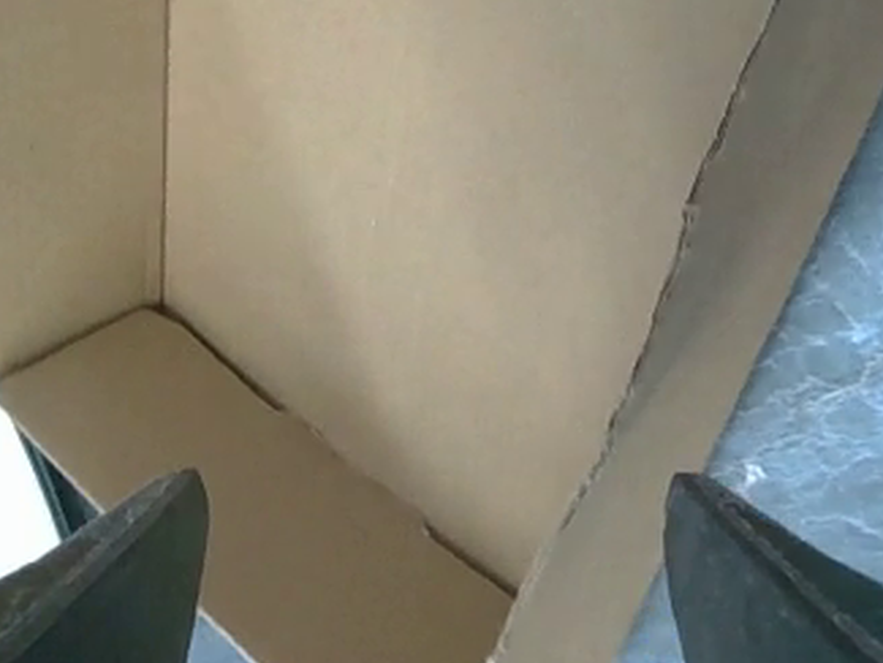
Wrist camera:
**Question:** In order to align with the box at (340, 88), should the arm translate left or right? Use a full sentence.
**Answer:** For alignment with the box at (340, 88), the direction of travel is left.

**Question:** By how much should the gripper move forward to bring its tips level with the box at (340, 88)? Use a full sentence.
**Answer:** In the gripper's forward direction, the gap from the tips to the box at (340, 88) measures 4.9 in.

